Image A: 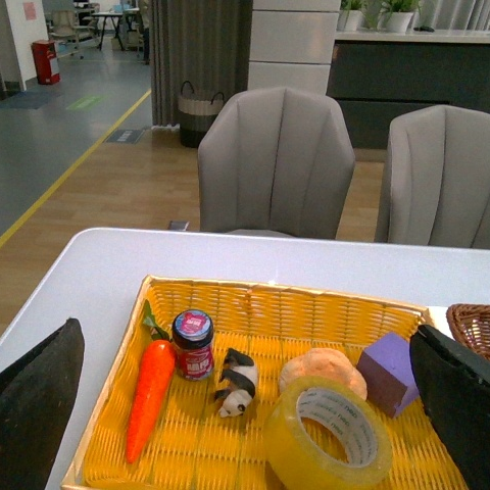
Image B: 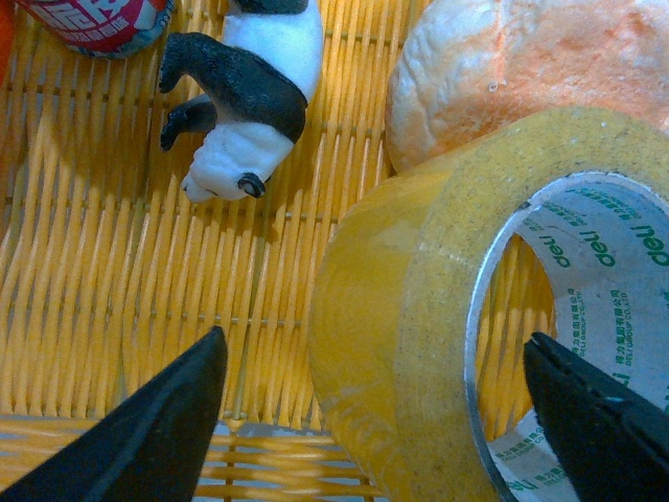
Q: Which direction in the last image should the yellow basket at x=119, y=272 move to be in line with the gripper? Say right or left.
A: Right.
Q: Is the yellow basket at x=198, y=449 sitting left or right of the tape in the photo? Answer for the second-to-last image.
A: Left.
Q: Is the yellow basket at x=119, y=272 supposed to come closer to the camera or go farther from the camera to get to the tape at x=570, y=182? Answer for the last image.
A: Closer.
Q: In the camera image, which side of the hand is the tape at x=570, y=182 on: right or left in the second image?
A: Right.
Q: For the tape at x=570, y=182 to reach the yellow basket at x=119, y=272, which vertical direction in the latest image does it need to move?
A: Down.
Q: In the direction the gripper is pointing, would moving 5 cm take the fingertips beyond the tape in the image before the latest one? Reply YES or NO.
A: NO.
